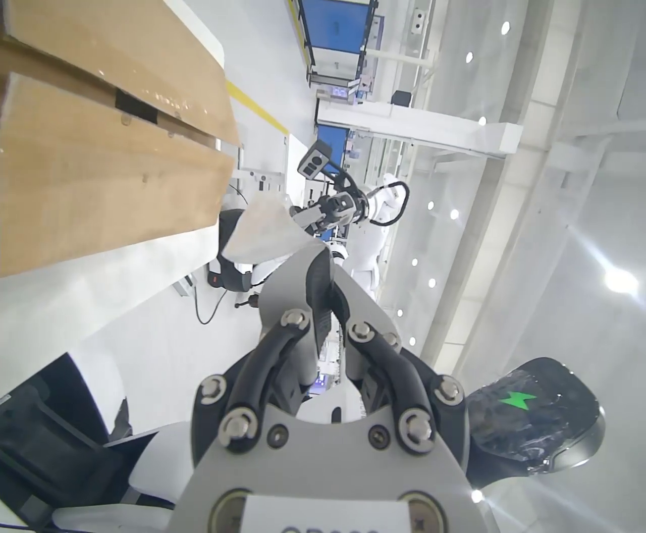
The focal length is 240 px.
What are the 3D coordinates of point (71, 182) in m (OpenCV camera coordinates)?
(-0.177, -0.058, 0.153)

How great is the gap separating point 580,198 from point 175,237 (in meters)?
5.787

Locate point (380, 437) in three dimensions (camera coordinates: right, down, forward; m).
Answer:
(0.013, 0.044, 0.061)

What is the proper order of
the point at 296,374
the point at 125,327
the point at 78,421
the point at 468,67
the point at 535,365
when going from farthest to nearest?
the point at 468,67, the point at 125,327, the point at 78,421, the point at 535,365, the point at 296,374

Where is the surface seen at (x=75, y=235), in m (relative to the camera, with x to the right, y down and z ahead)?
(-0.194, -0.023, 0.173)

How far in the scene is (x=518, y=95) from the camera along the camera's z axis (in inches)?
166.19

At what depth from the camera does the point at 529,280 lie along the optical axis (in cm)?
459.3

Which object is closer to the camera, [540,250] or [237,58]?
[237,58]

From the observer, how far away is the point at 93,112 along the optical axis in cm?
14.7

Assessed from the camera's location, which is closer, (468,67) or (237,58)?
(237,58)

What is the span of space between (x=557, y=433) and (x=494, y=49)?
21.655 feet

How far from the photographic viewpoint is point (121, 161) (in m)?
0.187

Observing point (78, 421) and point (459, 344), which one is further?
point (459, 344)

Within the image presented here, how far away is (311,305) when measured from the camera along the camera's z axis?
100mm

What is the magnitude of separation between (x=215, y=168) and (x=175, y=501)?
59.7 centimetres

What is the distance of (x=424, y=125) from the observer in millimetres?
4951

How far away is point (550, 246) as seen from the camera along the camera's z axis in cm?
427.1

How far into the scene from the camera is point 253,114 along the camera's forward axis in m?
2.454

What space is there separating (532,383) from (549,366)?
0.180 feet

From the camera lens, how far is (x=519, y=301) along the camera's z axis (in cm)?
477.2

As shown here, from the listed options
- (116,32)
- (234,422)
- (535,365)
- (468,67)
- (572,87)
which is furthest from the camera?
(468,67)

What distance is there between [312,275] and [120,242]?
0.223 metres

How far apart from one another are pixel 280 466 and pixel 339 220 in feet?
1.264
